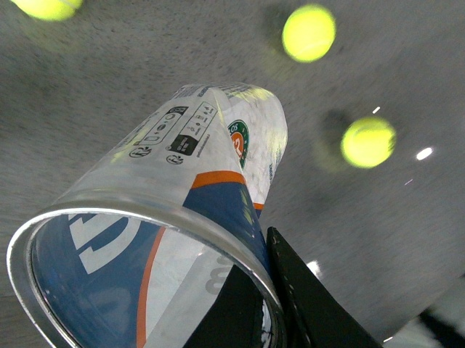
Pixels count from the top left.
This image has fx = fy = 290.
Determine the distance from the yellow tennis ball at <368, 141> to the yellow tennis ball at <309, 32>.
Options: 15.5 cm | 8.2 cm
15.5 cm
